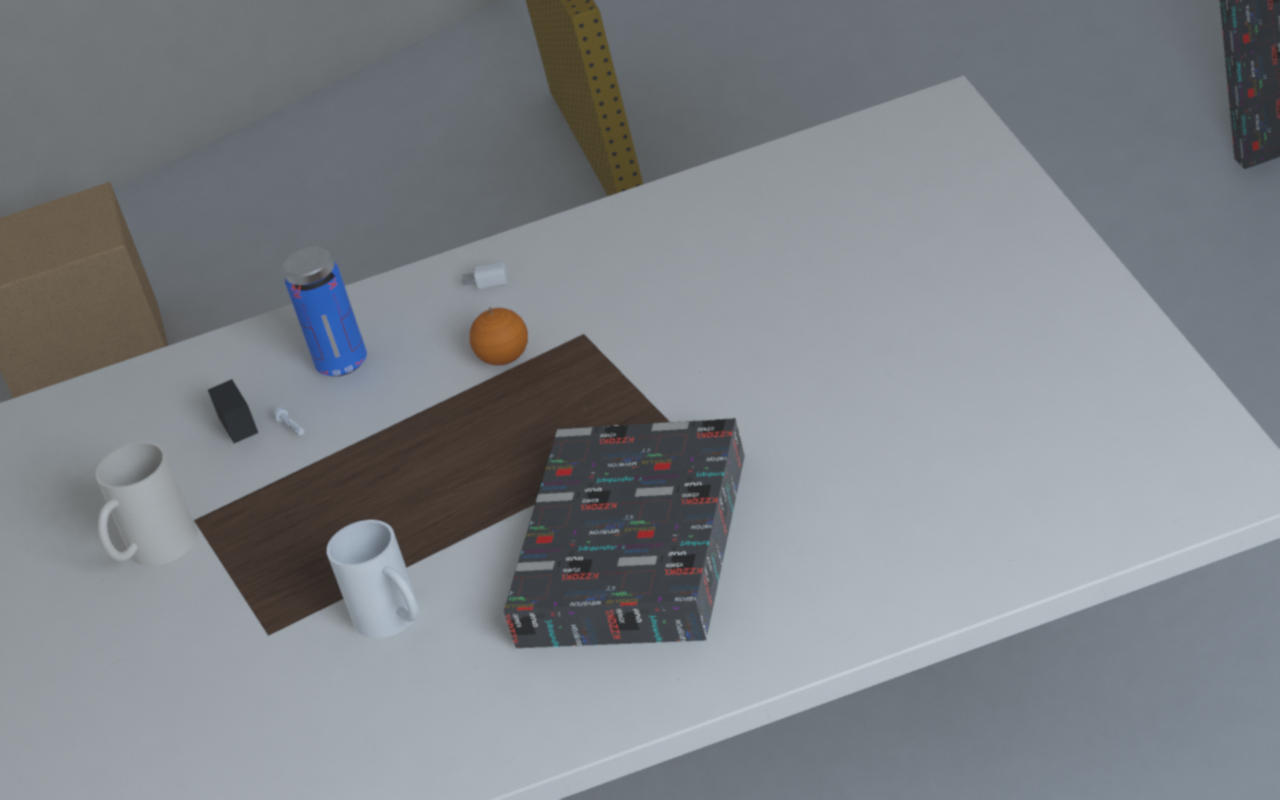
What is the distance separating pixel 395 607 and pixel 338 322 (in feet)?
1.559

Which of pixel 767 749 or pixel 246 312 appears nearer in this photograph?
pixel 767 749

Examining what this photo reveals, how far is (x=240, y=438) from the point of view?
9.948 ft

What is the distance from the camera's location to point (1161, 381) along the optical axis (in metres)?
2.769

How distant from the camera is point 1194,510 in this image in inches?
102.40

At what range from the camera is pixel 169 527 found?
286.3 cm

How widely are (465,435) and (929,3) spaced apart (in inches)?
99.88

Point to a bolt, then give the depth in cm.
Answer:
(284, 417), 303.3 cm

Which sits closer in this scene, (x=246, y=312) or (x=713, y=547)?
(x=713, y=547)

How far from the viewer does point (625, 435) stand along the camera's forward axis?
2801 millimetres

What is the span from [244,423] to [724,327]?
55.5 cm

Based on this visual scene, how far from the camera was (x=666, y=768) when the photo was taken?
371.1 cm

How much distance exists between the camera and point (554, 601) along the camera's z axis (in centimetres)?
261.3

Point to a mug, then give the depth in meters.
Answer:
(373,579), 2.663 meters

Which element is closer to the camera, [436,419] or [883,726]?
[436,419]

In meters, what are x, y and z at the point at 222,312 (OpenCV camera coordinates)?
(-0.765, -0.160, 4.885)

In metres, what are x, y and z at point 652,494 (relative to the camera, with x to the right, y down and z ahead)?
(0.013, 0.096, 2.713)

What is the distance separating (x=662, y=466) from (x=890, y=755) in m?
1.036

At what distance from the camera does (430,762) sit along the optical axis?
100.31 inches
